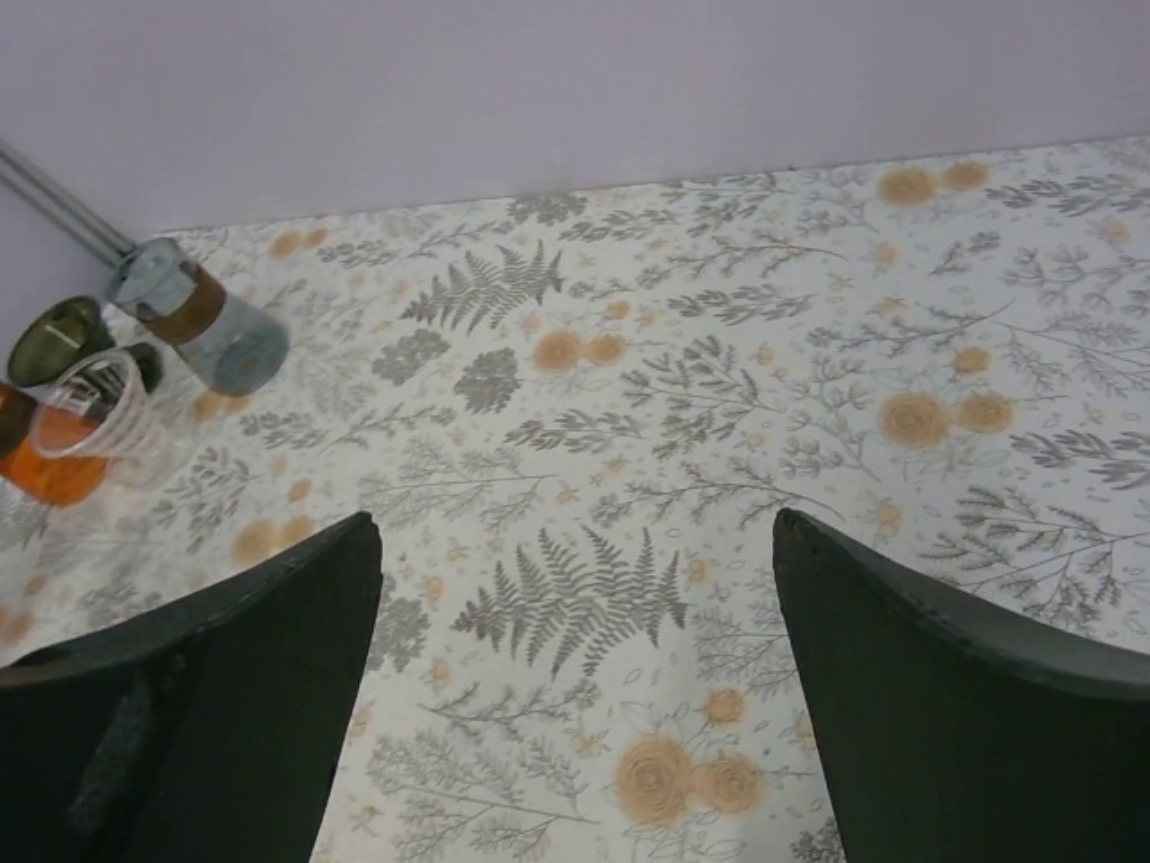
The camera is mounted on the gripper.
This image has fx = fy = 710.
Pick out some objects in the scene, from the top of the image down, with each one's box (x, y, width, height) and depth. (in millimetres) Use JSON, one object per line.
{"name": "dark green cup", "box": [7, 297, 108, 91], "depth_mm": 663}
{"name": "clear plastic cup", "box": [29, 349, 161, 140], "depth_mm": 641}

